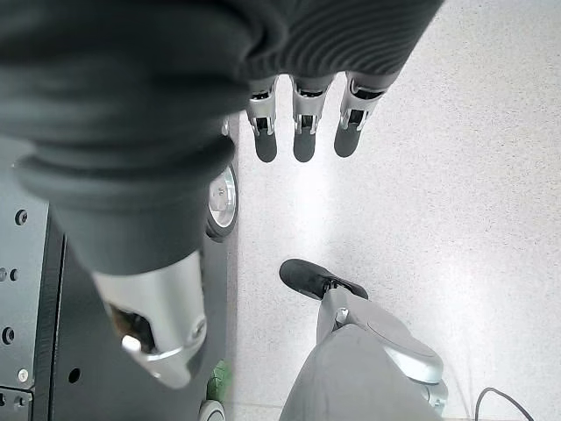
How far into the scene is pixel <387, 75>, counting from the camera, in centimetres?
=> Somewhere near 10.1 centimetres.
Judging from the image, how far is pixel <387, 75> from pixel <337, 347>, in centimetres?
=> 19.1 centimetres or so.
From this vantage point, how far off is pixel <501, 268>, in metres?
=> 0.519 metres or so.
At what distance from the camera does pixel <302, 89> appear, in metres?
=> Estimated at 0.141 metres.
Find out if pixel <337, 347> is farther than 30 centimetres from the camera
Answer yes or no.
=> no
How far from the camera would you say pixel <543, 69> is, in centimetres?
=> About 55.4 centimetres.
